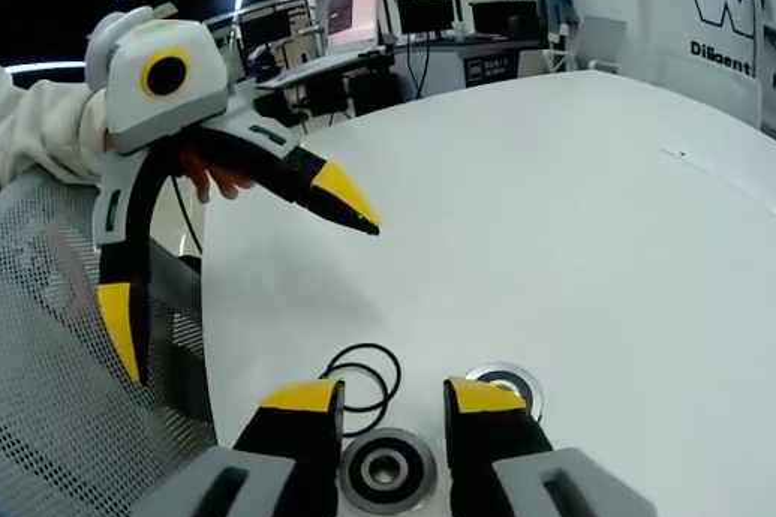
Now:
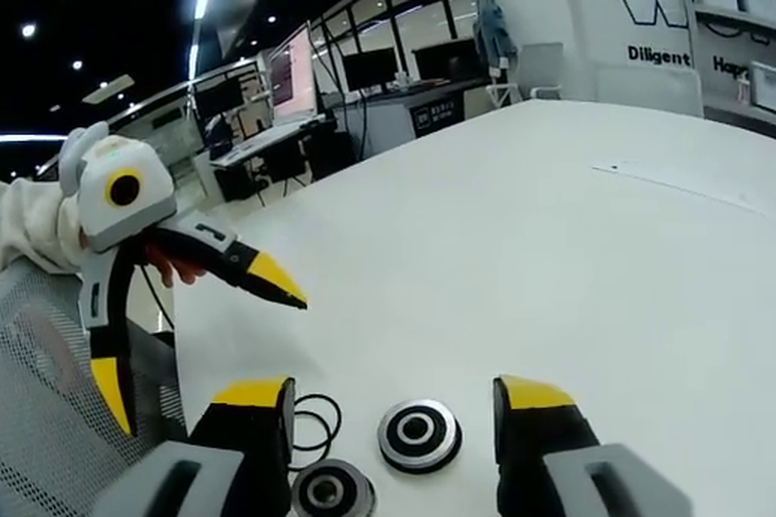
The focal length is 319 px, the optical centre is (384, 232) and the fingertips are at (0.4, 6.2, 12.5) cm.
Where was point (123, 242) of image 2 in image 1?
[156, 142]
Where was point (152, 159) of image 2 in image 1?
[204, 40]
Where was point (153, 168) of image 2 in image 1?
[205, 51]
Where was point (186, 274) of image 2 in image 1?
[228, 188]
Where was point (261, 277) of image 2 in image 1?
[328, 192]
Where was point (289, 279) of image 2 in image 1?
[360, 198]
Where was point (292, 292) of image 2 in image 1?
[364, 214]
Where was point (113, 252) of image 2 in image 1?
[141, 155]
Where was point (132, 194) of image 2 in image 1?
[175, 81]
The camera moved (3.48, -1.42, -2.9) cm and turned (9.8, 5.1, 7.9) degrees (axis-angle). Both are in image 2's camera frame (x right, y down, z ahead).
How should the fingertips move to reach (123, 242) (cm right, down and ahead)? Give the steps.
Same point in image 1: (156, 142)
Lens distortion: too large to triangulate
Depth ~ 17.2 cm
Right of the camera ~ -18.7 cm
Down from the camera ~ 0.7 cm
Offset = (right, down, depth) - fingertips = (-18.7, 0.7, 17.2) - (0.4, 6.2, 12.5) = (-19.1, -5.5, 4.7) cm
Would closing now pinch that exact spot? no
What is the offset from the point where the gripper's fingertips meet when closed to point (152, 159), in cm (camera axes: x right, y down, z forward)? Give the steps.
Same point in image 1: (204, 40)
Lens distortion: too large to triangulate
Depth ~ 16.4 cm
Right of the camera ~ -15.2 cm
Down from the camera ~ -4.8 cm
Offset = (right, down, depth) - fingertips = (-15.2, -4.8, 16.4) - (0.4, 6.2, 12.5) = (-15.6, -11.0, 3.9) cm
Would closing now pinch that exact spot? no
